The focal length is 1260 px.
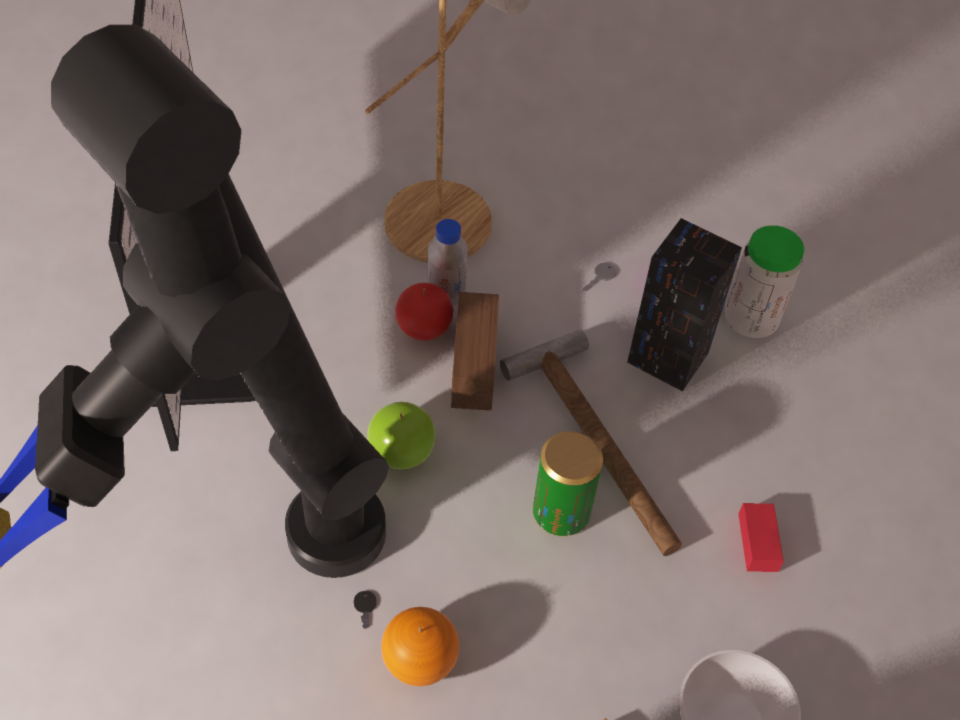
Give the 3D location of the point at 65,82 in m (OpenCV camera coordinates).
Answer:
(-0.258, -0.172, 0.780)

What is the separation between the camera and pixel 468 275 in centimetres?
162.2

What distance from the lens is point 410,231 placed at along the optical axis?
1644 mm

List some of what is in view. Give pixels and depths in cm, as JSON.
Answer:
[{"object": "hammer", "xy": [593, 427], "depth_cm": 146.2}]

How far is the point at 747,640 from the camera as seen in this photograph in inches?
52.77

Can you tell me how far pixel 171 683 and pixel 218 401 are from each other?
34.5cm

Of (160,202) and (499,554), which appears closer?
(160,202)

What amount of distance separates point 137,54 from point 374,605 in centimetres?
73.3

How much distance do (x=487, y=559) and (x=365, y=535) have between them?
13.8 cm

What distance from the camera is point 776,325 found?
1568 mm

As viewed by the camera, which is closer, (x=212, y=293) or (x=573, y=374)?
(x=212, y=293)

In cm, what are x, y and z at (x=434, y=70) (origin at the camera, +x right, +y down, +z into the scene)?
(-6.7, -42.7, 185.0)

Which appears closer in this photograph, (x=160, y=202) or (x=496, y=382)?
(x=160, y=202)

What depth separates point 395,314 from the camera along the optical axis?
1539 millimetres

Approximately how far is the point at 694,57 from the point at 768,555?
2.780 feet

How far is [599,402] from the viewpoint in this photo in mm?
1514

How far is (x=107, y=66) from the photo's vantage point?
768 millimetres

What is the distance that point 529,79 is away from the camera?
1847mm
